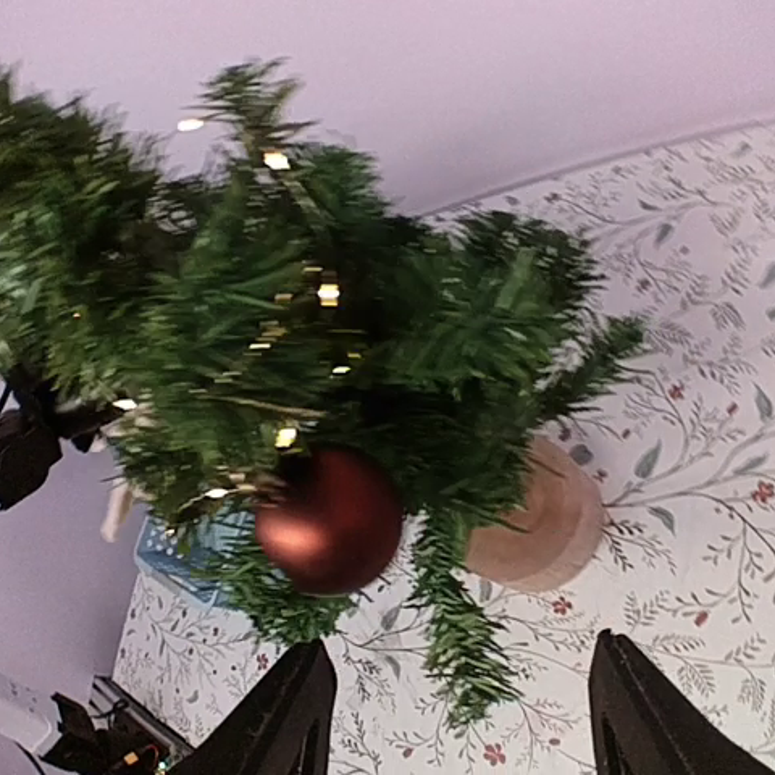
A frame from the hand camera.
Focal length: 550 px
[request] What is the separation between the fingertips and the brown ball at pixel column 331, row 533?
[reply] 63 millimeters
